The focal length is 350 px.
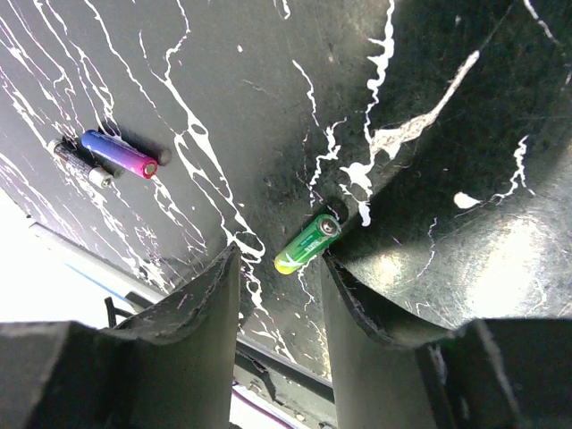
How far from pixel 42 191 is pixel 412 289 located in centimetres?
34.2

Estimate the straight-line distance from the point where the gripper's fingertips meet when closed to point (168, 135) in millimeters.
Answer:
74

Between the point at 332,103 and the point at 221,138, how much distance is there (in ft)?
0.171

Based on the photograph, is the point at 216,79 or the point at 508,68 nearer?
the point at 508,68

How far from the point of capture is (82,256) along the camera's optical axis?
1.415ft

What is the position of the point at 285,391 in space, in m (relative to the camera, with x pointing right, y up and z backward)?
(-0.004, -0.166, -0.334)

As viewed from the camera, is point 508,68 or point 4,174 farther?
point 4,174

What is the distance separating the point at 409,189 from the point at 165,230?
0.552 feet

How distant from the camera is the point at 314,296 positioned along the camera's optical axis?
0.094 metres

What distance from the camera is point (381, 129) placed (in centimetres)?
9.4

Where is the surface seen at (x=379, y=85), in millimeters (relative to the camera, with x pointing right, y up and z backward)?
(22, 33, -86)

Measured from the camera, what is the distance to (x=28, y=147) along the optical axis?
10.25 inches

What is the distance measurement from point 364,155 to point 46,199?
0.350 metres

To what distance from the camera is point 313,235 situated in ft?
0.422

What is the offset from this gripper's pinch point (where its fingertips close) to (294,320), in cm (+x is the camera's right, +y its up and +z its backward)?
(0.5, -4.2, -6.3)

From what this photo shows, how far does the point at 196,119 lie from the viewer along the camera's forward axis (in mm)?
133

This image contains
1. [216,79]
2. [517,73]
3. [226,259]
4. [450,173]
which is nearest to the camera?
[517,73]

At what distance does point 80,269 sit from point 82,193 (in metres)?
0.278

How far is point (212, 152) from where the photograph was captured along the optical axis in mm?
141

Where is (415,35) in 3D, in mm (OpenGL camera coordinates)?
(27, 39, -74)

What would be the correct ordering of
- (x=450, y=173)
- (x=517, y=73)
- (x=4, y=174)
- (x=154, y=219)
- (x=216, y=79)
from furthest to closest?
(x=4, y=174) → (x=154, y=219) → (x=216, y=79) → (x=450, y=173) → (x=517, y=73)

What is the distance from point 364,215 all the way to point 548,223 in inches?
2.02

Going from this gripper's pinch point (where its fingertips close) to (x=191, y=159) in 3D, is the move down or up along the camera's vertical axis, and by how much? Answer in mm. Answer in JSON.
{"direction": "up", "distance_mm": 45}

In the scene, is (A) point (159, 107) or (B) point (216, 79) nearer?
(B) point (216, 79)

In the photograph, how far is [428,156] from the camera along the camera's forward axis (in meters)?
0.092

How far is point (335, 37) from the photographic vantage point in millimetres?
84

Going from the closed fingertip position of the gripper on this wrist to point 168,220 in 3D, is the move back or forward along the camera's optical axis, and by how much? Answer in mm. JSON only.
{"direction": "forward", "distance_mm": 61}
